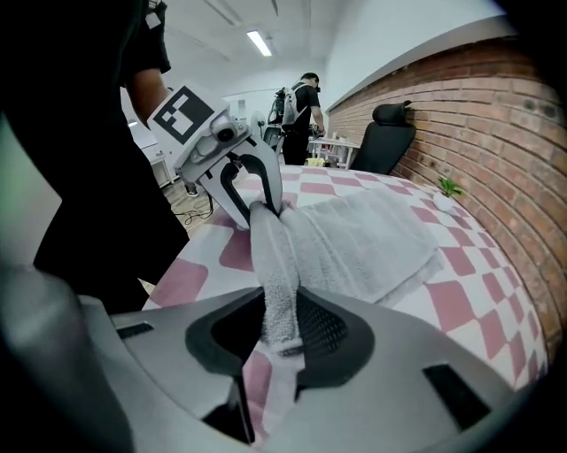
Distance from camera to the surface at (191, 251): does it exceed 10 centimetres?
yes
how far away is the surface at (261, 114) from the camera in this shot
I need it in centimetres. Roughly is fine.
approximately 335 centimetres
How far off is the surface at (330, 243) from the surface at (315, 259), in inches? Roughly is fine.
approximately 1 inch
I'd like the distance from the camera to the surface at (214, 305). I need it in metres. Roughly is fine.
approximately 0.07 metres
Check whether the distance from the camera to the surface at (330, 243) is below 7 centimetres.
no
